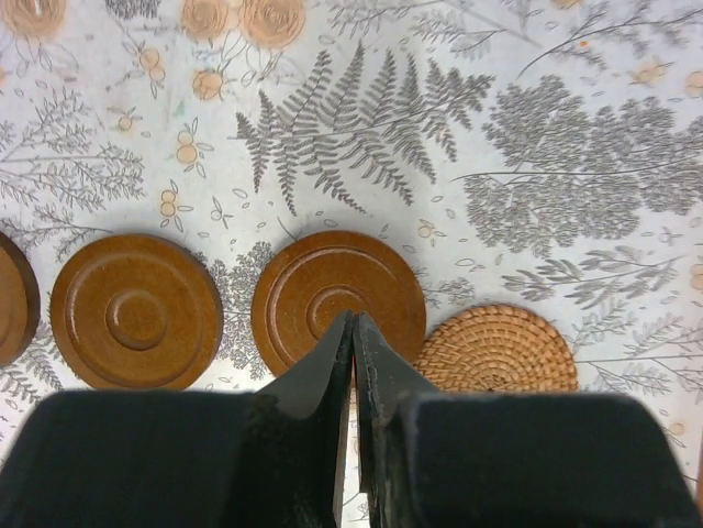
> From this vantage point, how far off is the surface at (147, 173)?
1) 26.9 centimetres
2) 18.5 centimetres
1
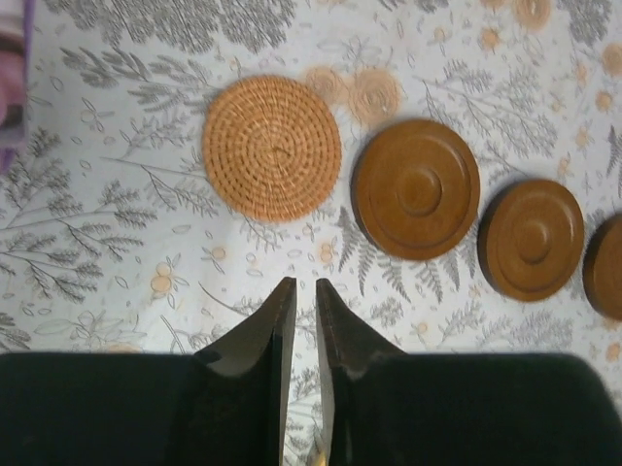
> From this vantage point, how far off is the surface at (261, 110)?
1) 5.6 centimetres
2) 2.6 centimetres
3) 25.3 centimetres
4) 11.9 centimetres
3
